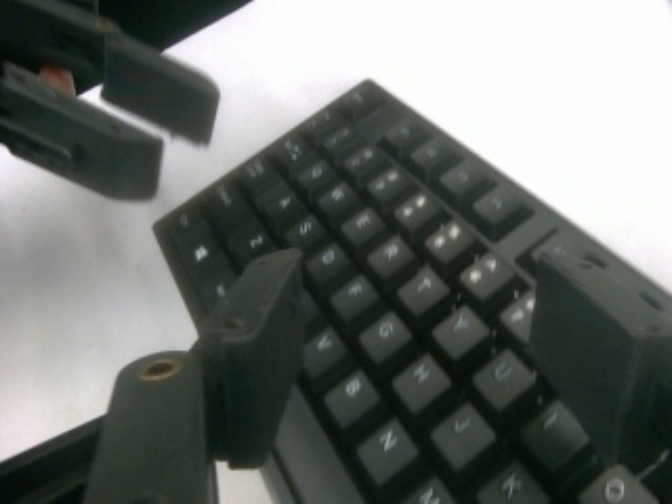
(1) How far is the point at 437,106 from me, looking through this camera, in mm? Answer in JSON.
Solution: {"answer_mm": 230}
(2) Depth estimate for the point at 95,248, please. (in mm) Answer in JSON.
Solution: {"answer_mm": 244}
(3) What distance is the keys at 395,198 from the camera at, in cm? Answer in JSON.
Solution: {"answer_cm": 17.5}
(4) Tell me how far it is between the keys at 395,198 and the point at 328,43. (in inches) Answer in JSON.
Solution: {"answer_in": 6.6}
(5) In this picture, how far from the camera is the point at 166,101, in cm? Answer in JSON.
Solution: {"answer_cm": 17.3}
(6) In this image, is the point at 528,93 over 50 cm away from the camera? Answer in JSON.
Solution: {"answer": false}
